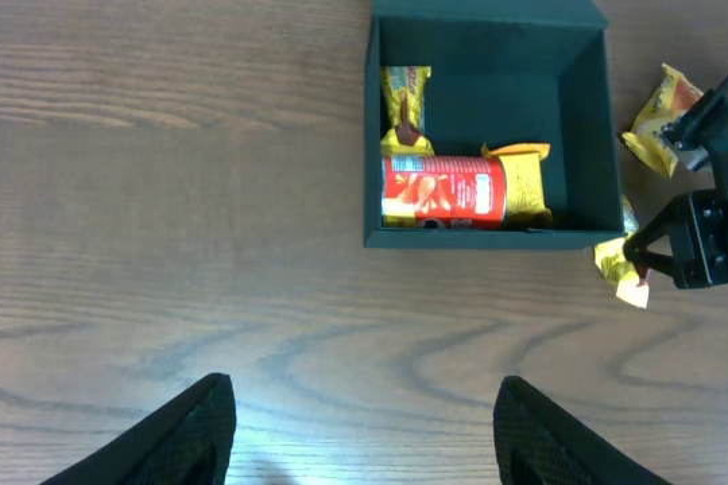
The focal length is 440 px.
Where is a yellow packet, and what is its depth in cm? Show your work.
Location: (677, 94)
Opposite edges: (643, 162), (688, 82)
Size in pixels = √((688 - 643)² + (162 - 82)²) = 92 px
Real size ≈ 9.0 cm
Depth = focal length × real size / size in pixels = 440 × 9.0 / 92 = 43.0 cm
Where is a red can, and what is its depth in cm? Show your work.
Location: (444, 190)
Opposite edges: (383, 191), (506, 191)
Size in pixels = 506 - 383 = 123 px
Real size ≈ 9.7 cm
Depth = focal length × real size / size in pixels = 440 × 9.7 / 123 = 34.7 cm
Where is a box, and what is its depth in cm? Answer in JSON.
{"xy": [512, 51], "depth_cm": 39.7}
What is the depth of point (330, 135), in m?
0.42
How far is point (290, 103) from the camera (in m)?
0.42
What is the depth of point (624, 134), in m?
0.41
